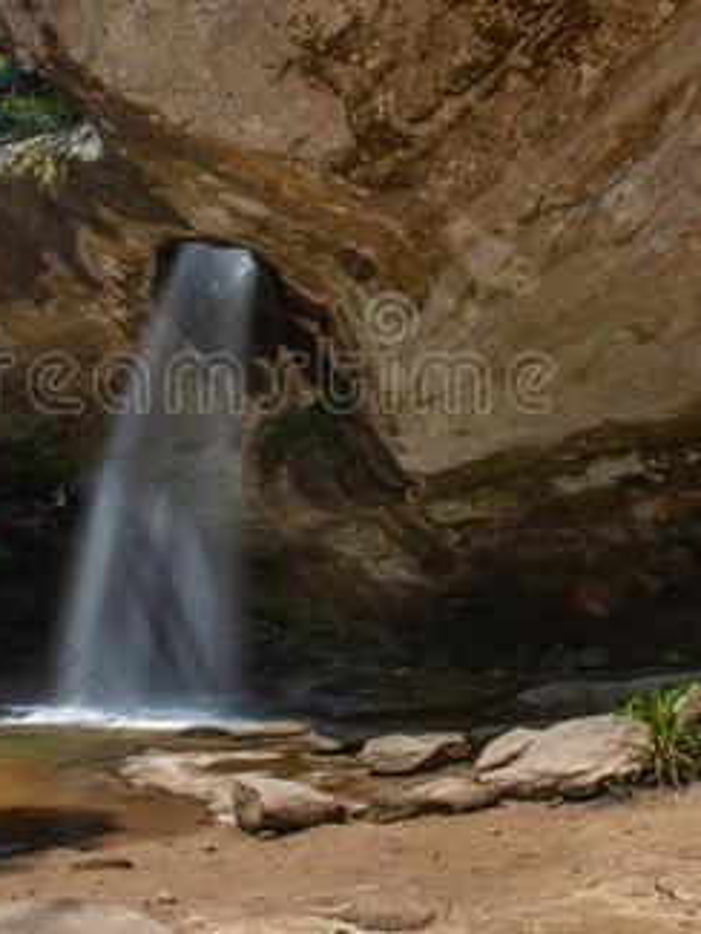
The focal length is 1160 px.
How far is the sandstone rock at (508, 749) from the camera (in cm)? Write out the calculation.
Edge pixels: (474, 769), (541, 729)
True span ≈ 36.9 cm
Span in the image = √((541 − 474)² + (769 − 729)²) = 78 px
Distance = focal length × true span ÷ span in the image = 1160 × 36.9 ÷ 78 = 548.8 cm
